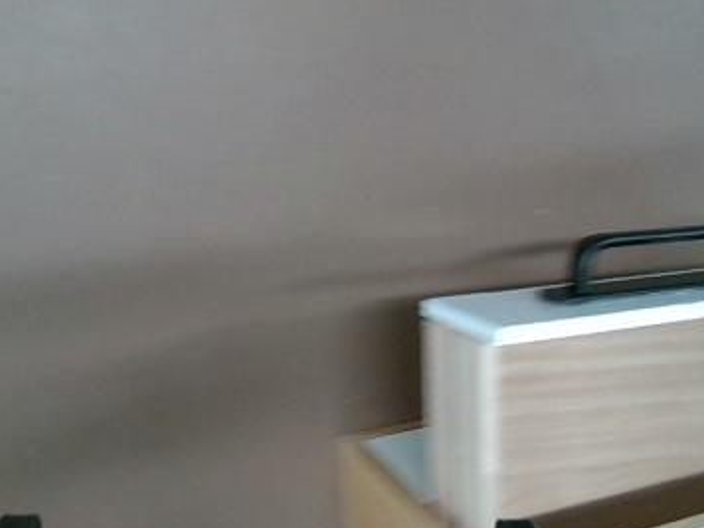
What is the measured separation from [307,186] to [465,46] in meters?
0.153

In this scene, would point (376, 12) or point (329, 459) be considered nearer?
point (376, 12)

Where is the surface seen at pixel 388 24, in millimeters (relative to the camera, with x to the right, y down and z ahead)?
(25, -163, 520)

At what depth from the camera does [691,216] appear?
0.645 metres

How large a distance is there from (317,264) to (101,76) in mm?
186

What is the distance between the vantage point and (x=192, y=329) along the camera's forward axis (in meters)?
0.503

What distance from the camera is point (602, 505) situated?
501 mm

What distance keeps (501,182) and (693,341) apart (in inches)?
6.68

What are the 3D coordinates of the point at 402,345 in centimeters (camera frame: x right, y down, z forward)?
(3.6, 5.9, 56.4)

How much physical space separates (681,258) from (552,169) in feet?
0.493

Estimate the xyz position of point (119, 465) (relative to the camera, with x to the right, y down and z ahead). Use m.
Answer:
(-0.153, 0.132, 0.499)

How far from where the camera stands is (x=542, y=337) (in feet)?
1.295

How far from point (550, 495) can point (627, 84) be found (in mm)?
320

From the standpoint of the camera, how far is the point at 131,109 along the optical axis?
18.31 inches

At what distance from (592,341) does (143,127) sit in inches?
12.15

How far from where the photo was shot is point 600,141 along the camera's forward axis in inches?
23.60

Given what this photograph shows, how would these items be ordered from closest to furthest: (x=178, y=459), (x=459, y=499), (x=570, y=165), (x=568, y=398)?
(x=459, y=499) < (x=568, y=398) < (x=178, y=459) < (x=570, y=165)

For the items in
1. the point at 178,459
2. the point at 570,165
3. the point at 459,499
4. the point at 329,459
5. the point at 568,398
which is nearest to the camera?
the point at 459,499

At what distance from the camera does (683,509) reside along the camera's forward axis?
1.730ft

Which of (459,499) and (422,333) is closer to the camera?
(459,499)

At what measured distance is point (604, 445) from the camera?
496 mm

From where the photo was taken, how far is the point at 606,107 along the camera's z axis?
0.597m

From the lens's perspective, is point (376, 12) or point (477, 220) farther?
point (477, 220)
